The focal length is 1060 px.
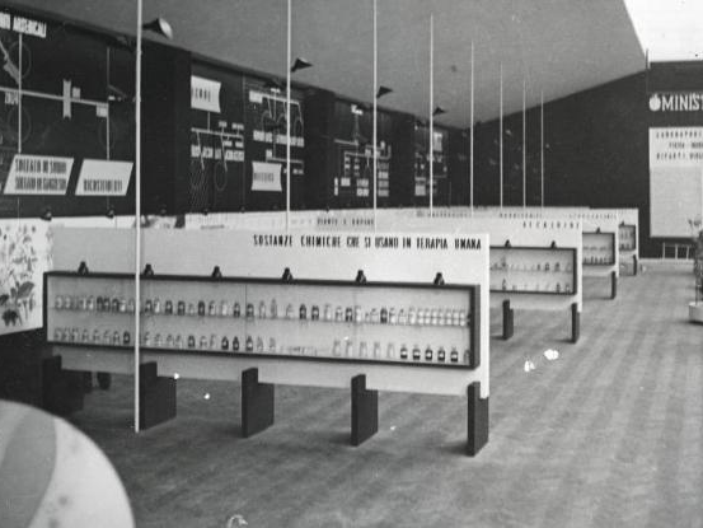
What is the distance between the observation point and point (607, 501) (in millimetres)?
6070

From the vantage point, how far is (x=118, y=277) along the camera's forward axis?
833cm

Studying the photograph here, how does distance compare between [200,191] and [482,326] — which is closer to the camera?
[482,326]

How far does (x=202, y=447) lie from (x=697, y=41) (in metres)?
18.2

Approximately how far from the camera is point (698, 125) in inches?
996

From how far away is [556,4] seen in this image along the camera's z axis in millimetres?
16038

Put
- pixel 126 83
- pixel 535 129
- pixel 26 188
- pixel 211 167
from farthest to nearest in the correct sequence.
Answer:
pixel 535 129 > pixel 211 167 > pixel 126 83 > pixel 26 188

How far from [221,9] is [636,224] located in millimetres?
12908

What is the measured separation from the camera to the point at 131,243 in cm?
834

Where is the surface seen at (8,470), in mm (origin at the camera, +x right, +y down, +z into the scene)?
(-1257, 754, 3875)

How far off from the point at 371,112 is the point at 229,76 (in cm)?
614

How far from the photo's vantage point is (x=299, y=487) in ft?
20.9

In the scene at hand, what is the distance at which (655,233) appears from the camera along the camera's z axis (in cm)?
2590

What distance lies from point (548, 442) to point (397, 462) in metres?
1.24

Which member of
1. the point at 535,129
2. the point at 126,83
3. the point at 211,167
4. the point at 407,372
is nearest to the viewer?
the point at 407,372

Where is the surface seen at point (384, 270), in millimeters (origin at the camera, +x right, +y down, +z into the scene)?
(241, 46, 7706)

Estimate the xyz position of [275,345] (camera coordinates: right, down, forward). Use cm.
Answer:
(-57, 61, 797)

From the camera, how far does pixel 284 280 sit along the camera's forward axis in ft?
25.9

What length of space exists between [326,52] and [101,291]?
24.0 ft

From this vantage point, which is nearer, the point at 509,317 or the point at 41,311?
the point at 41,311

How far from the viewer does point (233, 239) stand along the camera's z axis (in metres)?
8.10

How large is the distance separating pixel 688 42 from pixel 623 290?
678 cm

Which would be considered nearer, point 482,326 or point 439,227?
point 482,326
